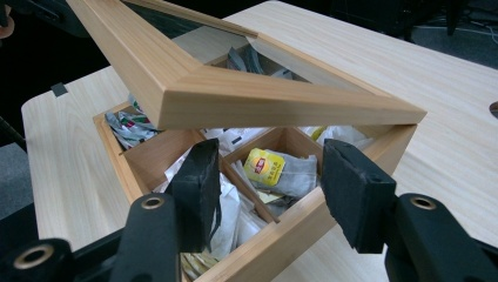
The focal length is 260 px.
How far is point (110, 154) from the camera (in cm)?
23.6
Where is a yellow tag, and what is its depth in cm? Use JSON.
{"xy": [263, 166], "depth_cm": 22.0}
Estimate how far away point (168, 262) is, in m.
0.05
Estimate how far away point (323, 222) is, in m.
0.21
